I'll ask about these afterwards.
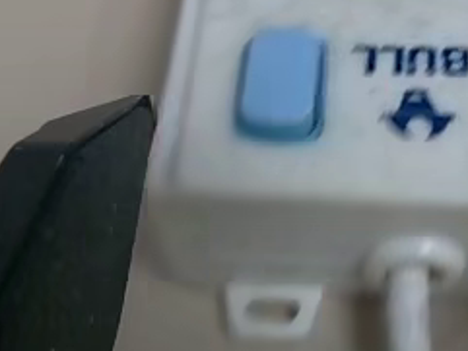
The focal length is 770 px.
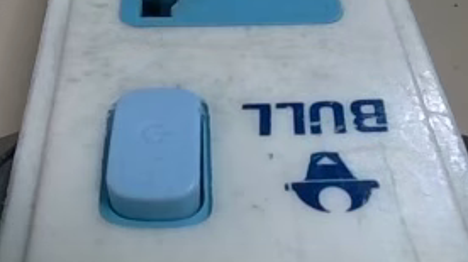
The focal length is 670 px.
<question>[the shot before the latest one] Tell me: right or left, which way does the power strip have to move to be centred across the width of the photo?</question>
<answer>Left.</answer>
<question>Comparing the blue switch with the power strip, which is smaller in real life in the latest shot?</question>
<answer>The blue switch.</answer>
